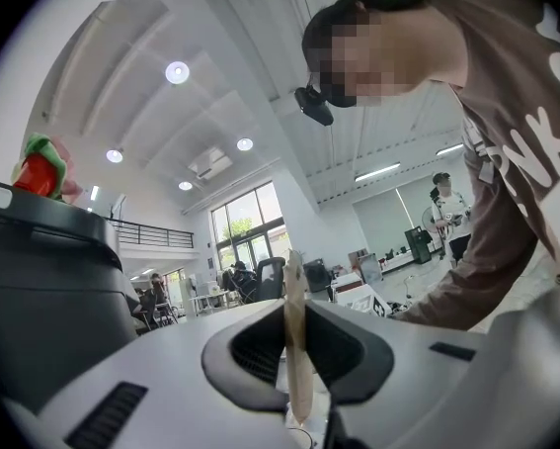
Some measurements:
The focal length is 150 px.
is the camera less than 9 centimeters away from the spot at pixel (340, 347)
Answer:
Yep
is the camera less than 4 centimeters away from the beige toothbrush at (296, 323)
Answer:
Nope
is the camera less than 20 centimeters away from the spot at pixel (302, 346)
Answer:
Yep
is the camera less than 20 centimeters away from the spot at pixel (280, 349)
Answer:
Yep
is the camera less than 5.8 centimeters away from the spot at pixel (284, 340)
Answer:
Nope
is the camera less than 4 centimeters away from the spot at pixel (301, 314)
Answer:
Nope
